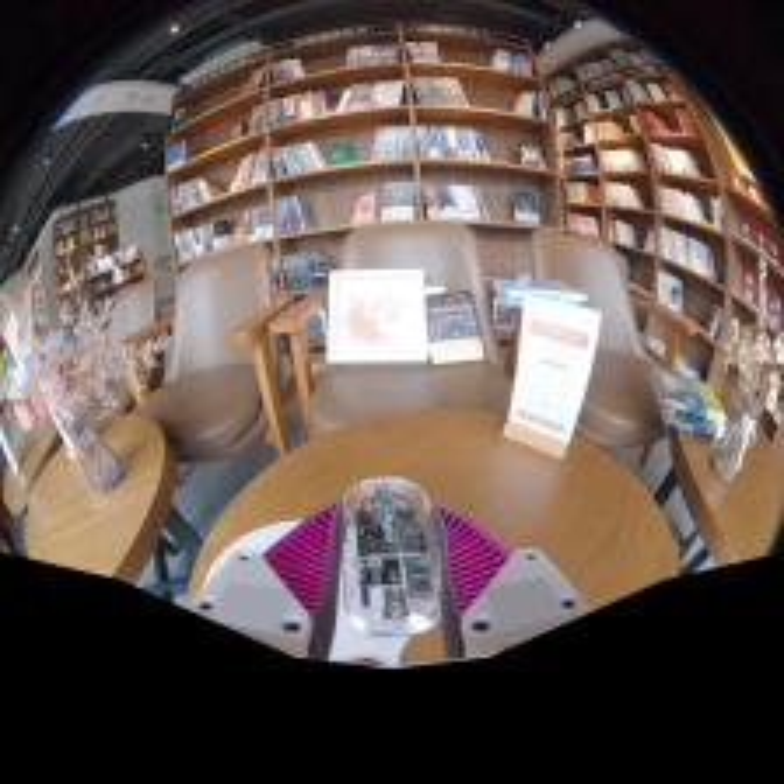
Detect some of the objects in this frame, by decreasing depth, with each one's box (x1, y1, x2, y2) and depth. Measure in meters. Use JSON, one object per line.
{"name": "colorful book", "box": [354, 192, 374, 224], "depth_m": 1.733}
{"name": "dark book", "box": [214, 220, 234, 248], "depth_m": 1.670}
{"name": "colorful book", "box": [514, 189, 539, 224], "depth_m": 1.552}
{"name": "colorful book", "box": [329, 144, 354, 164], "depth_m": 1.496}
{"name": "dark book", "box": [518, 140, 546, 168], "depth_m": 1.311}
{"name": "brown leather chair", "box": [273, 224, 511, 434], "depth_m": 0.921}
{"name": "white framed picture", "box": [326, 270, 427, 364], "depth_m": 0.917}
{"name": "colorful book", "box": [427, 290, 483, 364], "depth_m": 0.892}
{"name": "brown leather chair", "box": [133, 248, 290, 462], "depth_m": 0.806}
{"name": "brown leather chair", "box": [532, 231, 696, 448], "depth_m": 0.636}
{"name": "white sign stand", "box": [504, 298, 602, 458], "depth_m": 0.349}

